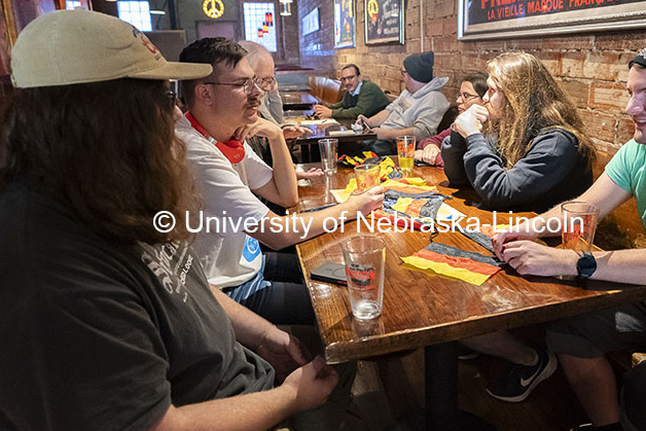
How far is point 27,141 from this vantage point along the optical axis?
0.83 meters

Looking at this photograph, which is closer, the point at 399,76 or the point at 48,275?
the point at 48,275

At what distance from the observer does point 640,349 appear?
1532 mm

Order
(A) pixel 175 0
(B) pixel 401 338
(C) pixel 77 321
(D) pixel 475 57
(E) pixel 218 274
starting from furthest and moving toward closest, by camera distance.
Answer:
(A) pixel 175 0 > (D) pixel 475 57 > (E) pixel 218 274 > (B) pixel 401 338 > (C) pixel 77 321

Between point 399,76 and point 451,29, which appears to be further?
point 399,76

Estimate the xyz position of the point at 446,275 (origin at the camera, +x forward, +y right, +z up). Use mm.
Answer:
(1240, 321, -154)

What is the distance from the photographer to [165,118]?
923 mm

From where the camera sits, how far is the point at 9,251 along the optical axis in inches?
28.0

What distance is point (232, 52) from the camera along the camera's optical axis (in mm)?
1796

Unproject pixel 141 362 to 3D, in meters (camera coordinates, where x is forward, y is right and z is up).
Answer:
(0.74, -0.26, -0.21)

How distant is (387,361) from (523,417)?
660mm

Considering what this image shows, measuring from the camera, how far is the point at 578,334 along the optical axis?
1.51 meters

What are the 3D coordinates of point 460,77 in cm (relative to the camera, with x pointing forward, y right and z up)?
(366, 104, 104)

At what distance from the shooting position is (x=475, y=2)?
10.5 ft

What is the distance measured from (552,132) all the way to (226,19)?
47.6 feet

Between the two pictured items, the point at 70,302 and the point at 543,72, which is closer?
the point at 70,302

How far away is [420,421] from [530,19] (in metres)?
2.15

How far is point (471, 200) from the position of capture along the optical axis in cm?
191

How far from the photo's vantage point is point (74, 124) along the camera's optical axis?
82 cm

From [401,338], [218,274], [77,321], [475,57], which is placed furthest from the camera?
[475,57]

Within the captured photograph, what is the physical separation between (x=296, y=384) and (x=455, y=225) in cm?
80

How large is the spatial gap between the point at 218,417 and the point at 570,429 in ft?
4.79

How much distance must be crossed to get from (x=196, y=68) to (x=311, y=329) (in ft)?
2.98
